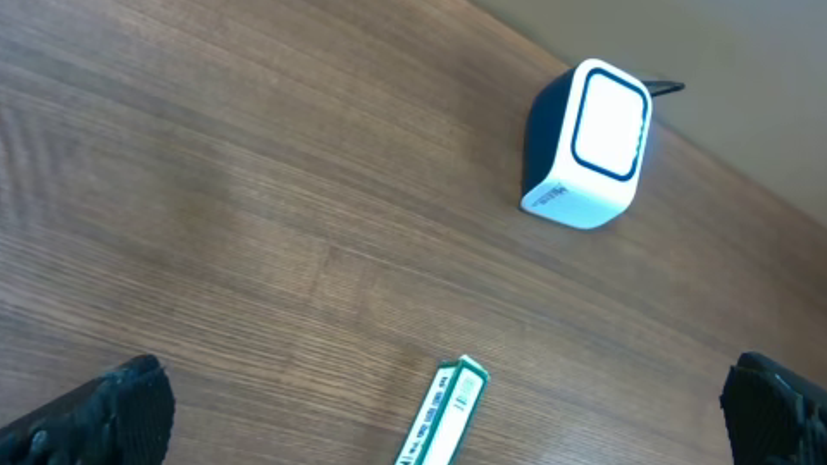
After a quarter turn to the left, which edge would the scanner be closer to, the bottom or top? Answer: top
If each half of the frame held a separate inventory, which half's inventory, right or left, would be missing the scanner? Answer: left
